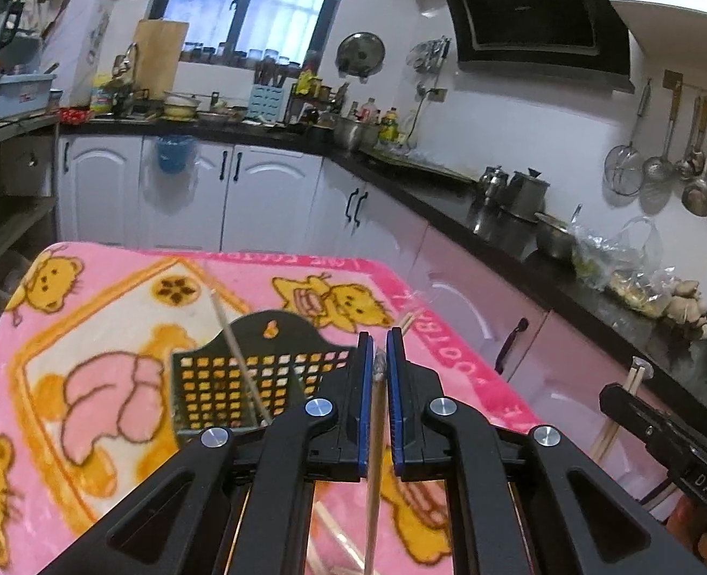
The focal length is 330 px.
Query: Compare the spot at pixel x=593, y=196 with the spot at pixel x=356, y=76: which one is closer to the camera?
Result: the spot at pixel x=593, y=196
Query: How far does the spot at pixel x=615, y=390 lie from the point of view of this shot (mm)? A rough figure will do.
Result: roughly 143 millimetres
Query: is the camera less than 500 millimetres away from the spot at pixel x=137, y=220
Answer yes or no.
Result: no
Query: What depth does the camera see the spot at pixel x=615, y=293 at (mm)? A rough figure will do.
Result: roughly 496 millimetres
